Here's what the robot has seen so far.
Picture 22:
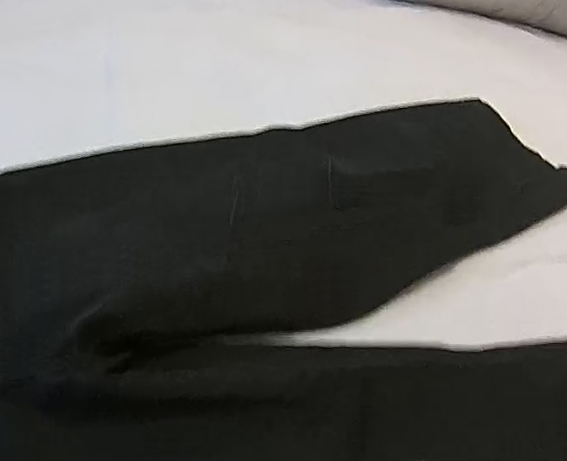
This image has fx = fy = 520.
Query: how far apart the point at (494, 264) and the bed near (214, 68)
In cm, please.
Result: I'd say 37 centimetres.
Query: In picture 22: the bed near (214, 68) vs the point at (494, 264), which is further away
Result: That would be the bed near (214, 68).
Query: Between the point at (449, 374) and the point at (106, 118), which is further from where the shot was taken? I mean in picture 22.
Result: The farther one is the point at (106, 118).
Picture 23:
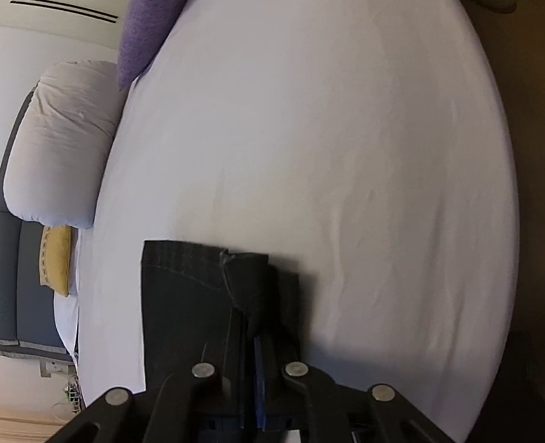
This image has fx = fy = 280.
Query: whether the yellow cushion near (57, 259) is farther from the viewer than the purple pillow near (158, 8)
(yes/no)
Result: yes
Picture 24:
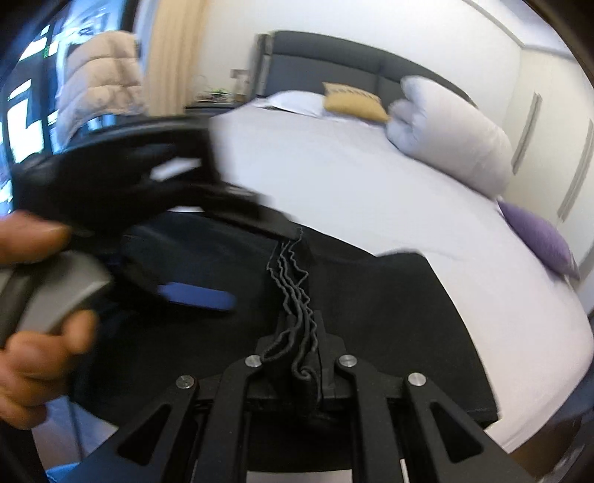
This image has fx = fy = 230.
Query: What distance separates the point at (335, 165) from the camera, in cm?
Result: Approximately 52 centimetres.
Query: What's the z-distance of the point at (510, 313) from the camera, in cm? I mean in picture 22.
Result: Roughly 30 centimetres.
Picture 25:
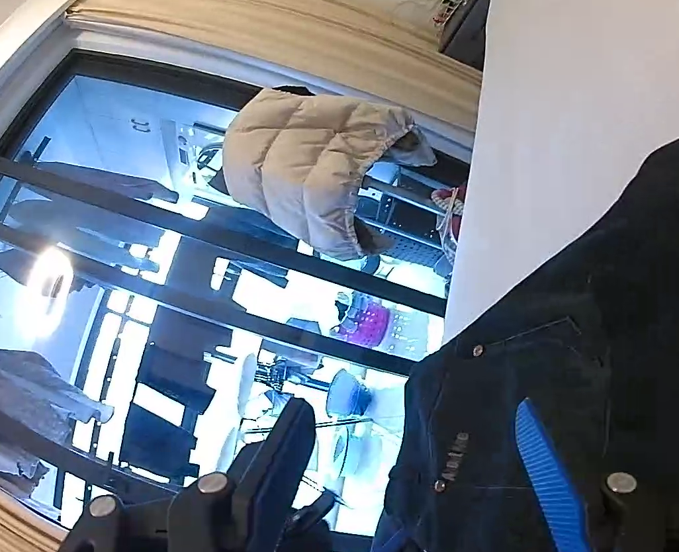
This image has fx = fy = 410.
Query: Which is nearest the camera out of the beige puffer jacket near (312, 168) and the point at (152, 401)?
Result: Going with the beige puffer jacket near (312, 168).
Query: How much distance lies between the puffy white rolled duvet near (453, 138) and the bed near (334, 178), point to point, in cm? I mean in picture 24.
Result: Straight line: 64 centimetres.
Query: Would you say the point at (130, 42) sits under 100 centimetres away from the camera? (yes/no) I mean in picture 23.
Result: yes
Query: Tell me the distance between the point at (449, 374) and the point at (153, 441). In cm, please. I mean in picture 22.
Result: It comes to 15 centimetres.
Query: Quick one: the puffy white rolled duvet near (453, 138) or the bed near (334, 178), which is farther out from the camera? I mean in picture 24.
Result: The puffy white rolled duvet, I'd say.
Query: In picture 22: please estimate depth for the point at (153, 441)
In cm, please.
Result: That's 20 centimetres.
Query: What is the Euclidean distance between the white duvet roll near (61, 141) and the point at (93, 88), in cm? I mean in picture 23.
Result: Estimated: 20 centimetres.
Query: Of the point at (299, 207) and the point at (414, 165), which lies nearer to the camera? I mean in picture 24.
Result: The point at (299, 207) is nearer the lens.
